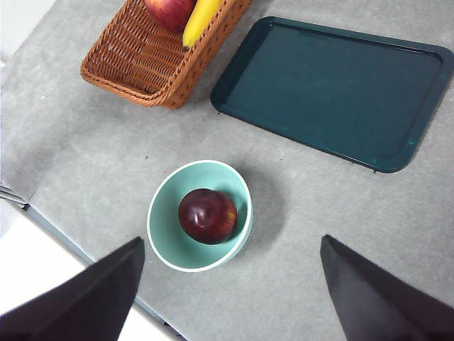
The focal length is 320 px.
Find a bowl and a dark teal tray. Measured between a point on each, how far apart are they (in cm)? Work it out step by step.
Bowl: pixel (164, 234), depth ≈ 35.0 cm
Dark teal tray: pixel (333, 92), depth ≈ 39.0 cm
Offset in the image plane ≈ 25.7 cm
Depth offset = 39.0 - 35.0 = 4.0 cm
Distance = sqrt(offset in the image plane^2 + depth offset^2) = sqrt(25.7^2 + 4.0^2) = 26.0 cm
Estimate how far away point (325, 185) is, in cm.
35.4
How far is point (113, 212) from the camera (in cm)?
44.5
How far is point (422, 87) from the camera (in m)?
0.35
